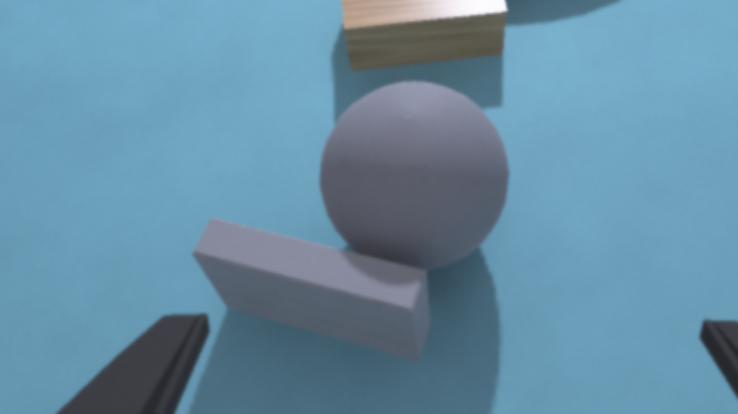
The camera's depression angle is 56 degrees.
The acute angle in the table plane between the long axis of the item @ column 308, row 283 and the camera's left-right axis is 19 degrees.
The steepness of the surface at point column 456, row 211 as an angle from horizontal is 62 degrees.
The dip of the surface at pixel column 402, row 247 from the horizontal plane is 80 degrees.
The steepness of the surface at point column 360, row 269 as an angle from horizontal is 0 degrees.
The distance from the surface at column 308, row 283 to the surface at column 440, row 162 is 55 millimeters.
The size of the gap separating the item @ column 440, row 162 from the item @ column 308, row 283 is 6 millimeters.
